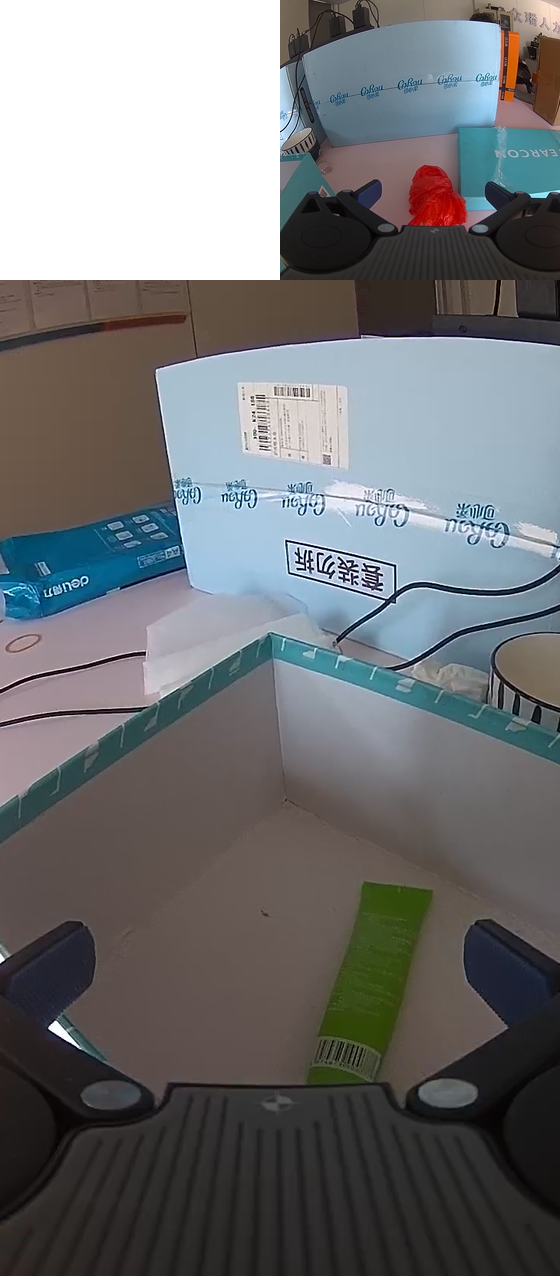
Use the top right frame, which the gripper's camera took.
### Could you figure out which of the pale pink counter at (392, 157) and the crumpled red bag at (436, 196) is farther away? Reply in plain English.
Seen from the camera, of the pale pink counter at (392, 157) and the crumpled red bag at (436, 196) the further one is the pale pink counter.

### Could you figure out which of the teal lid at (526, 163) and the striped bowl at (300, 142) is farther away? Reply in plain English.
Seen from the camera, of the teal lid at (526, 163) and the striped bowl at (300, 142) the further one is the striped bowl.

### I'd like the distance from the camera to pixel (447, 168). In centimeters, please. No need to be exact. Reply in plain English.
The camera sees pixel (447, 168) at a depth of 31 cm.

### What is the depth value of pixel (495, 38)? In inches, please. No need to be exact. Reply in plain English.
The depth of pixel (495, 38) is 11 in.

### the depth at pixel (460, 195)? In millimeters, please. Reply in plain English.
Pixel (460, 195) appears at a camera distance of 195 mm.

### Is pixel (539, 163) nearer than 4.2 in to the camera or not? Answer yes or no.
No

